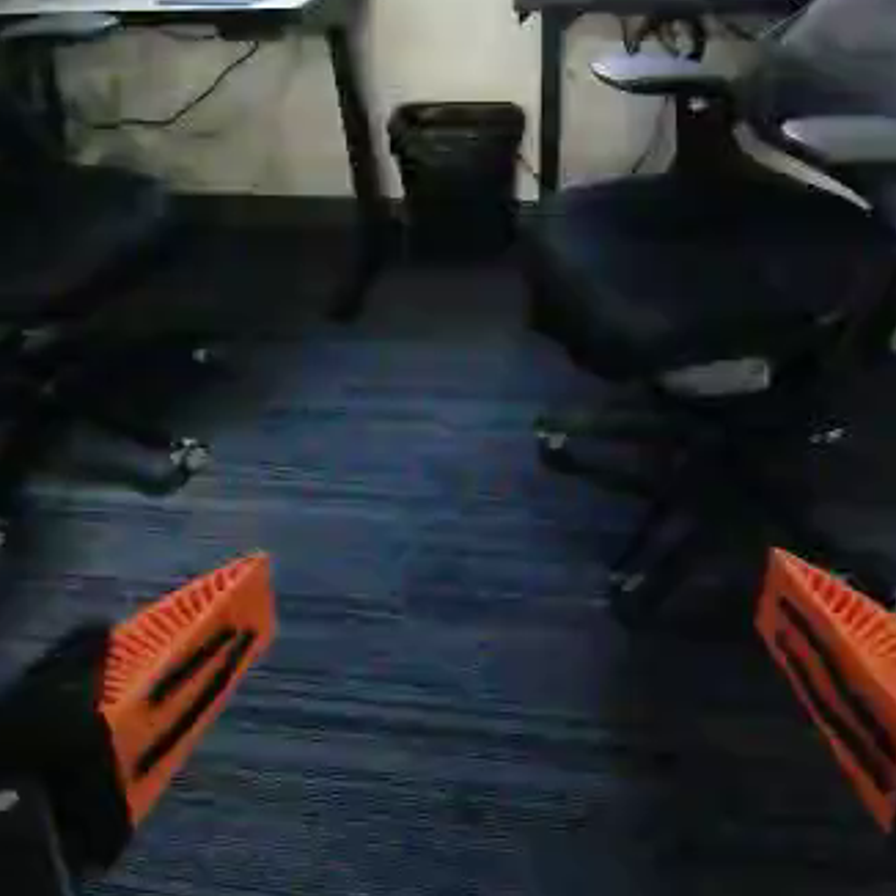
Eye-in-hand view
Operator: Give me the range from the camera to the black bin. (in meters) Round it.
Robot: Depth: 1.8 m.
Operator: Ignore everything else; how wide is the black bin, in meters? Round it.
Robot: About 0.3 m.
